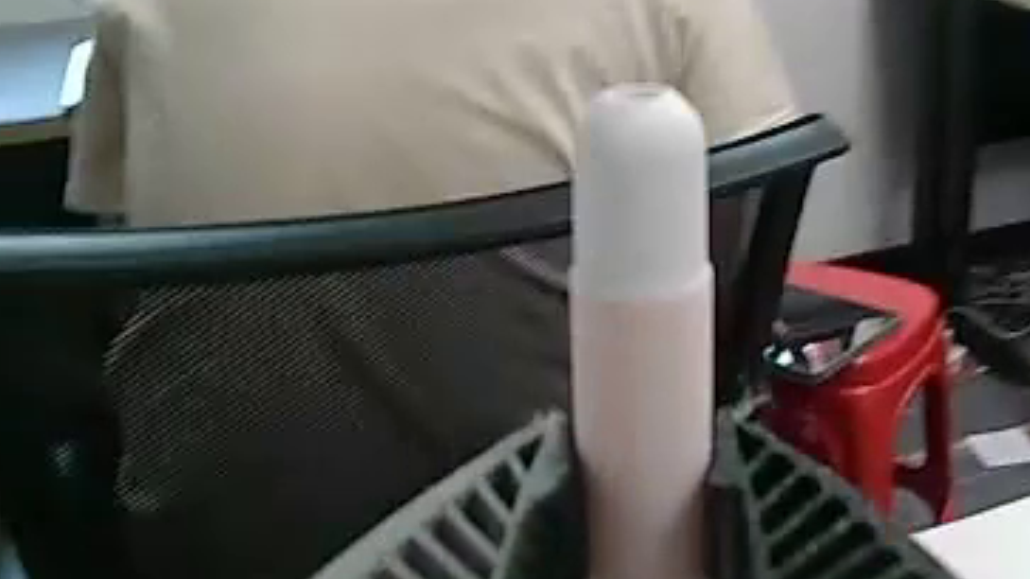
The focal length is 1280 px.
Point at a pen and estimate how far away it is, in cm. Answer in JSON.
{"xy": [639, 234], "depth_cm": 11.7}
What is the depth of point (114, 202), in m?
0.832
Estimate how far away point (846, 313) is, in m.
1.666
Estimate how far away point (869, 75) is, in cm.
259.9
